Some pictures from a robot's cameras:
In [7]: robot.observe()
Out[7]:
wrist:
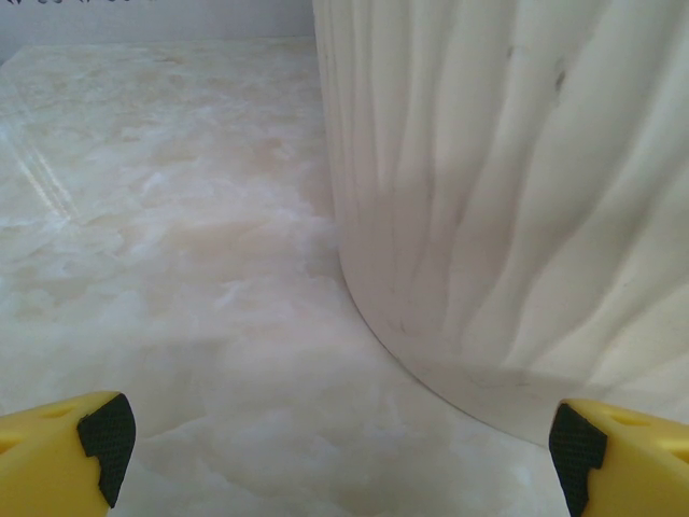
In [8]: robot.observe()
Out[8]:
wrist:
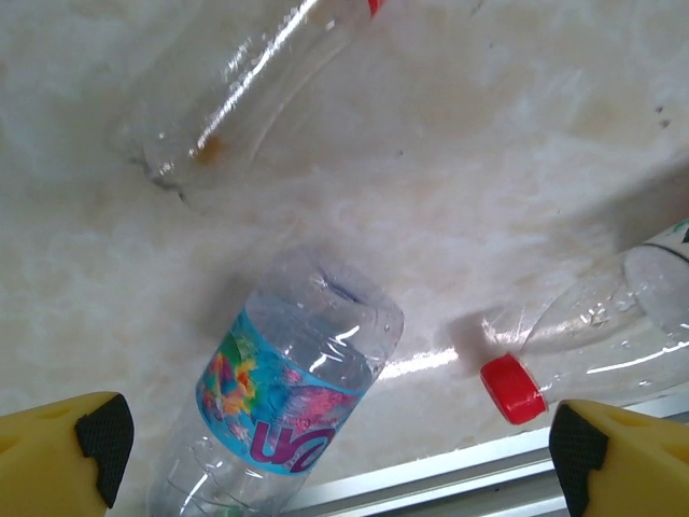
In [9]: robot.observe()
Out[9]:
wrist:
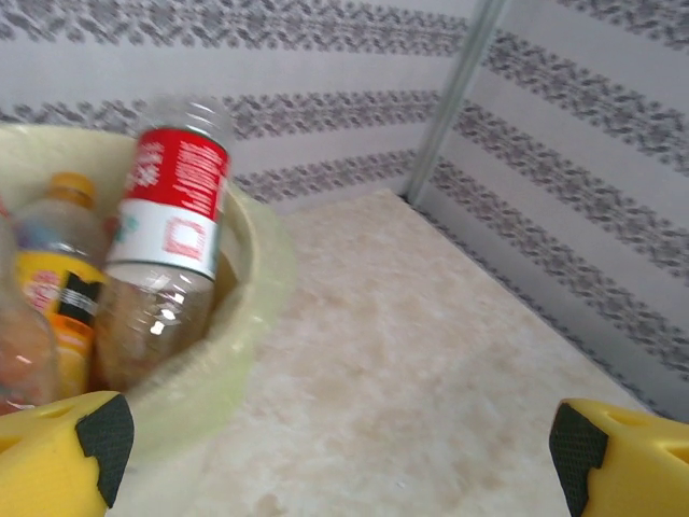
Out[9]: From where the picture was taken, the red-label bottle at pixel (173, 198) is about 25.3 centimeters away.
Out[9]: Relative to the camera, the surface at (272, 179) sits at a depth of 73.6 centimeters.
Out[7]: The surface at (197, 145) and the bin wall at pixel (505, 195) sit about 24.2 centimeters from each other.
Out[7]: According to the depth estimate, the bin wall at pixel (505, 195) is 8.4 centimeters from the camera.
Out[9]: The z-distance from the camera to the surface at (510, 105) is 79.3 centimeters.
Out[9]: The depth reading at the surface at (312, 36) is 60.1 centimeters.
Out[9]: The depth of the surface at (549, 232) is 80.0 centimeters.
